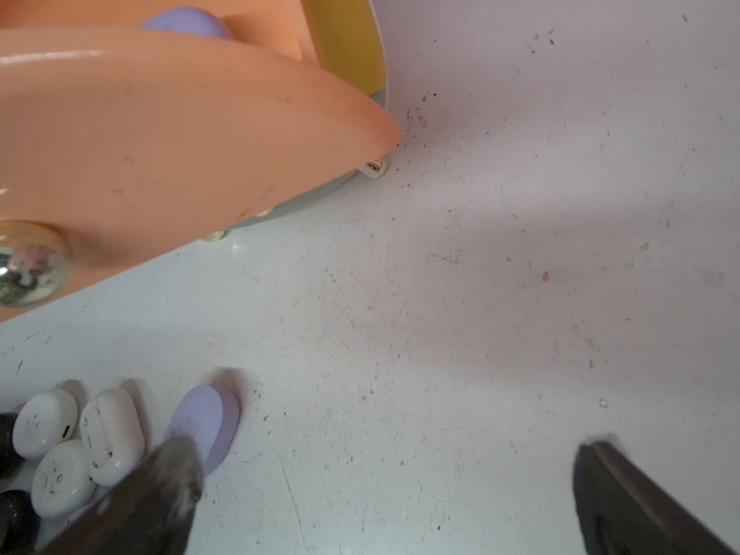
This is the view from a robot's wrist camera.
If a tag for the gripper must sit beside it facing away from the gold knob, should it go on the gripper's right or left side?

right

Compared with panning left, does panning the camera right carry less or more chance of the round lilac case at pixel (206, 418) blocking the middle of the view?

less

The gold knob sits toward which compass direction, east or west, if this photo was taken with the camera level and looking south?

east

